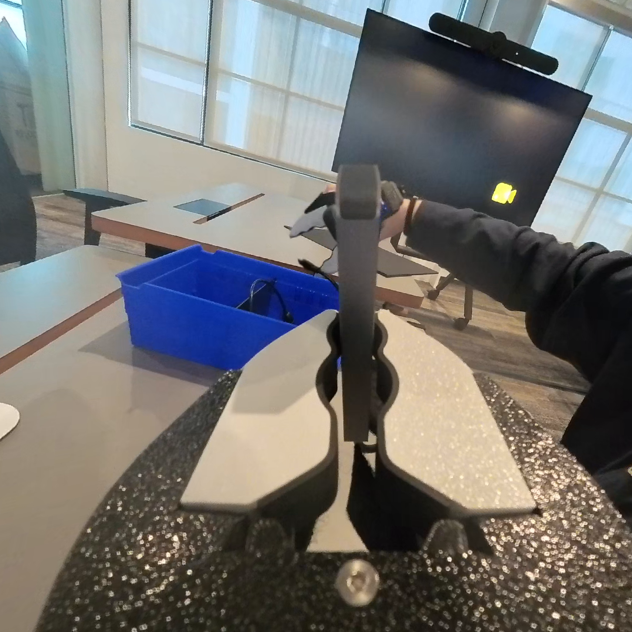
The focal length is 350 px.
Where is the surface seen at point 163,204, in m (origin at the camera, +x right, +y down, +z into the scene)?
(-0.414, -0.303, 1.053)

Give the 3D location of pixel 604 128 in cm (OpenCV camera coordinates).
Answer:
(307.4, -198.0, 354.8)

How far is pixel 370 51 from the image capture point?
2379 millimetres

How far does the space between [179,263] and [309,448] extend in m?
0.571

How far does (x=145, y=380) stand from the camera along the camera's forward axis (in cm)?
45.1

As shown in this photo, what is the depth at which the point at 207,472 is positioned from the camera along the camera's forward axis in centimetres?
7.0

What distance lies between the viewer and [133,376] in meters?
0.452

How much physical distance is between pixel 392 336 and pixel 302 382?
0.034m

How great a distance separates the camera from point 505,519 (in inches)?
2.21

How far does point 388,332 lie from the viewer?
109mm

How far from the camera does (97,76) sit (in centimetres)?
369.7

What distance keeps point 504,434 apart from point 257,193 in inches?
69.60

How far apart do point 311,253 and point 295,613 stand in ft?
3.031

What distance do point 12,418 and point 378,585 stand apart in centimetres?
43.0

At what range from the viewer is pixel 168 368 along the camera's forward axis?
47.9 cm

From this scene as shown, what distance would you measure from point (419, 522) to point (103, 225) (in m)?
0.906

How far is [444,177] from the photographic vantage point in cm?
261.2

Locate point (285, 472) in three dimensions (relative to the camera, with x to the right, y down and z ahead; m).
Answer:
(-0.006, 0.031, 0.068)
